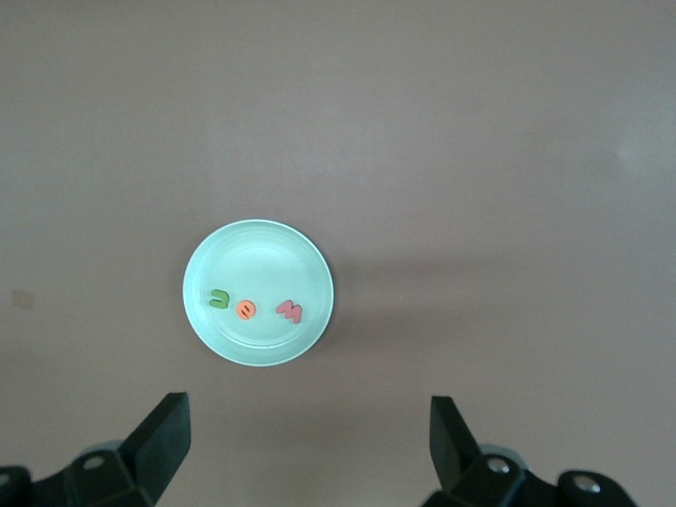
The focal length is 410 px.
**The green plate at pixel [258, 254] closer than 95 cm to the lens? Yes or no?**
yes

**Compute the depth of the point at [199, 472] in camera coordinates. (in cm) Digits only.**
60

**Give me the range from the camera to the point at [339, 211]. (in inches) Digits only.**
22

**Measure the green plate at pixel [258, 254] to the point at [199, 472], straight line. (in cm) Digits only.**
34

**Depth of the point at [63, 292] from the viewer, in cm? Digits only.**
56

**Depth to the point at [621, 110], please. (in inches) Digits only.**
21

